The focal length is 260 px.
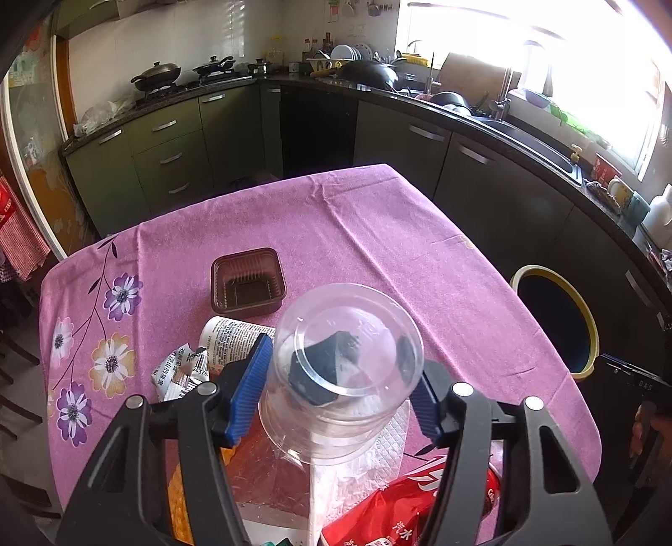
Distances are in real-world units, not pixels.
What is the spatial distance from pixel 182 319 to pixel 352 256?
7.71 inches

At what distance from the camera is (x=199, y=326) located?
0.220 m

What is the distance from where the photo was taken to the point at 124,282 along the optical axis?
239 millimetres

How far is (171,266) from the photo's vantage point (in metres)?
0.263

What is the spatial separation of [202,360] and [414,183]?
849 mm

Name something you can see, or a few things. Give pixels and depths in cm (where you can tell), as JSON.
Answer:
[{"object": "clear plastic cup", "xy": [345, 365]}, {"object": "bin", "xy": [588, 323]}, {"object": "table", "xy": [378, 234], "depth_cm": 31.9}]

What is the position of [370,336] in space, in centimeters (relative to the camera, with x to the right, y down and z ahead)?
(1.3, 2.2, 9.0)

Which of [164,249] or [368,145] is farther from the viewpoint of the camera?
[368,145]

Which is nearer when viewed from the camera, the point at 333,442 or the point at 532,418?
the point at 532,418

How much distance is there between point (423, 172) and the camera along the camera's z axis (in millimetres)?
766

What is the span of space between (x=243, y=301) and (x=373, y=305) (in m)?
0.177

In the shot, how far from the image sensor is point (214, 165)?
56.36 inches

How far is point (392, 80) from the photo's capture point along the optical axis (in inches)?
32.95

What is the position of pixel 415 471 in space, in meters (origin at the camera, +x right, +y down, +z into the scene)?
(0.053, 0.126, 0.126)

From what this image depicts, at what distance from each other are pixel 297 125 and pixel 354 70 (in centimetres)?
45.0

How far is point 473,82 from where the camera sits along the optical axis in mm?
773

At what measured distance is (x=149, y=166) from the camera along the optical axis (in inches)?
44.47

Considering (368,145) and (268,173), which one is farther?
(268,173)
